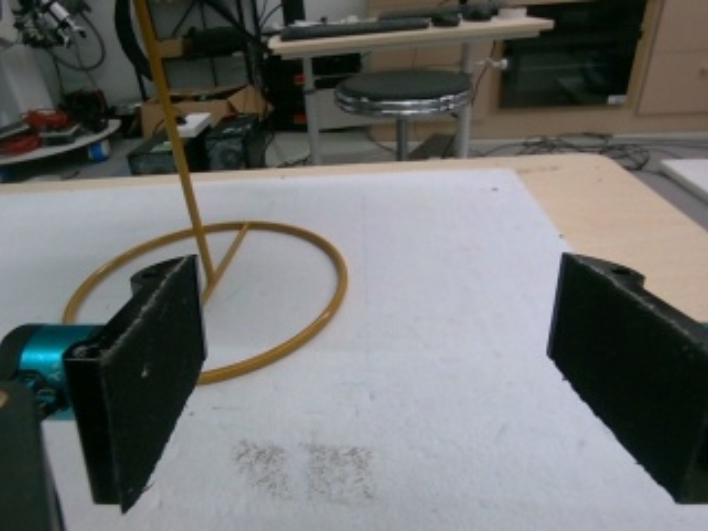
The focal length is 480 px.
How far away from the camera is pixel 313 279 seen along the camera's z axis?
0.28 m

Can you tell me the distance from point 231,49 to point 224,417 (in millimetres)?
3043

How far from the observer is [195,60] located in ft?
9.60

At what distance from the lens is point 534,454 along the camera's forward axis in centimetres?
17.3

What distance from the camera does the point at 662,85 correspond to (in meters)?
2.33

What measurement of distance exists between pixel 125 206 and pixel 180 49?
285.3 centimetres

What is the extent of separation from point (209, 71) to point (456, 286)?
3.10 m

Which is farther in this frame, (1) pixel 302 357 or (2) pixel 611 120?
(2) pixel 611 120

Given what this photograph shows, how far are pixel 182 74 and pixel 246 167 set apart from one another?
1686 mm

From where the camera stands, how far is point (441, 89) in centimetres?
104.4

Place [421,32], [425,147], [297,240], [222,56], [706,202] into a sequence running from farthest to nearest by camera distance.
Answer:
[222,56] > [425,147] > [706,202] > [421,32] > [297,240]

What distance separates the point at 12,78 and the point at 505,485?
2.96 metres

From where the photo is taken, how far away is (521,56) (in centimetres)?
235.2

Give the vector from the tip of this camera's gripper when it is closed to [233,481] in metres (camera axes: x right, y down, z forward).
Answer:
(-0.046, 0.069, 0.056)

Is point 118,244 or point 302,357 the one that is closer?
point 302,357

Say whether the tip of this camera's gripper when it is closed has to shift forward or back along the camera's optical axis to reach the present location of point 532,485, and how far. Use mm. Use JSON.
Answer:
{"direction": "forward", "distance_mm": 51}

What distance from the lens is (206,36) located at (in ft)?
9.15

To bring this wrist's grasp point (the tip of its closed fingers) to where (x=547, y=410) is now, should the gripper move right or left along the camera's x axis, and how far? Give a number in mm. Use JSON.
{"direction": "right", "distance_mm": 73}

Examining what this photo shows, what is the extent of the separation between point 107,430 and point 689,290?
0.30 meters

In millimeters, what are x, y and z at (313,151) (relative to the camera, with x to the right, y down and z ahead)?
(-158, -431, 1811)

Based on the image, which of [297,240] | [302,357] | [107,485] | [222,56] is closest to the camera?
[107,485]

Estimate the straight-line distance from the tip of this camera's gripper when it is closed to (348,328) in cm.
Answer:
13.0

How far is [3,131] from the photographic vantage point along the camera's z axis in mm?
2319

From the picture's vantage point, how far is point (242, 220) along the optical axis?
0.36 m

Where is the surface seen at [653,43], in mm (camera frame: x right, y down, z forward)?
(1354, -1009, 2245)

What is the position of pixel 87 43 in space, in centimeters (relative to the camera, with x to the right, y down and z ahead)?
(-166.5, -138.8, 288.3)

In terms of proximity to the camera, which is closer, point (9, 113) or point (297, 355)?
point (297, 355)
